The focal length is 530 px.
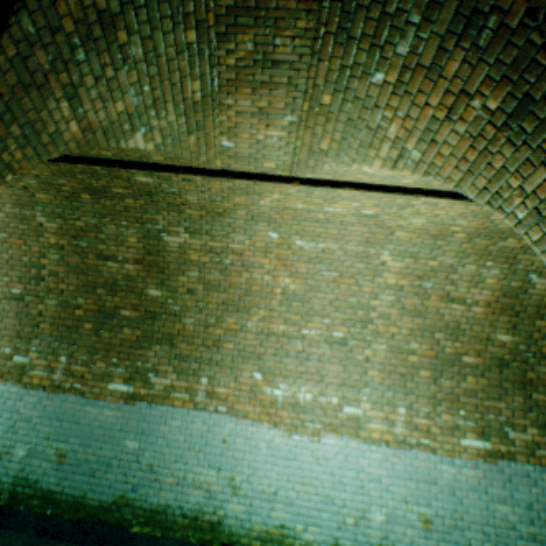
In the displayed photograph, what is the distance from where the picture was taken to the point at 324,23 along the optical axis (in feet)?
13.2

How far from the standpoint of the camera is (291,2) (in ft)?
12.6

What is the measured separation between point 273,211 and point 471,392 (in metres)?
3.86

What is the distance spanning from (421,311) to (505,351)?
125cm

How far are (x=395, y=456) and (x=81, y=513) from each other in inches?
173

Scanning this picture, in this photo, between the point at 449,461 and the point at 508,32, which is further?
the point at 449,461

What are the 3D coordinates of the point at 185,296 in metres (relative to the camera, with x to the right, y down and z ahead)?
(-1.37, 0.34, 7.97)

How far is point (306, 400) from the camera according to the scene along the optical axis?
8004 millimetres

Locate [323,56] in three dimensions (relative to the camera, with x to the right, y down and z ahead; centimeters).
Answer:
(40, -180, 434)

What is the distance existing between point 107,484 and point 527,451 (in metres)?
5.72

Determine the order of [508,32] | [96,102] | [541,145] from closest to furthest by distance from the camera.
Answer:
[508,32] < [541,145] < [96,102]

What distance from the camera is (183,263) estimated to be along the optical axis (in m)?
7.78

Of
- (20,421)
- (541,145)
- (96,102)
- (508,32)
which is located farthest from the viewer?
(20,421)

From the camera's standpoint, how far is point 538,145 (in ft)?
12.3

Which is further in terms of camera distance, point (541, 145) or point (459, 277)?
point (459, 277)

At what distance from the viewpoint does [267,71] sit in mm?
4555

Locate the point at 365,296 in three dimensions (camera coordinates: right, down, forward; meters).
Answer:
(1.27, 0.30, 7.96)

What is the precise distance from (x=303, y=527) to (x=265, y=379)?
6.31ft

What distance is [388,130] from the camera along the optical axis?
4810 mm

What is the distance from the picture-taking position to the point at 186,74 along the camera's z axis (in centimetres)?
455

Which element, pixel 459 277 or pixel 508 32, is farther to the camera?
pixel 459 277

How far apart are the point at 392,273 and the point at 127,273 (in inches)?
151

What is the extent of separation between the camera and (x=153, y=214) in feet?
23.8
